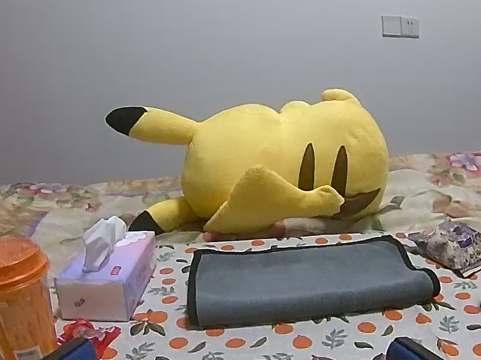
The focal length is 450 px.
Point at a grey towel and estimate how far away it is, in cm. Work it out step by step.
Pixel: (315, 281)
Edges: (187, 290), (432, 272)
Size in the image = sqrt((432 - 187)^2 + (290 - 272)^2) = 246 px
True size: about 30.7 cm
Depth = focal length * true size / size in the image = 450 * 30.7 / 246 = 56.2 cm
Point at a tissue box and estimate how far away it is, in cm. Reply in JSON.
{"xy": [104, 295], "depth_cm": 50.6}
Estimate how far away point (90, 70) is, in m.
1.721
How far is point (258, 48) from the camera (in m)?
1.730
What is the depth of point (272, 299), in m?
0.514
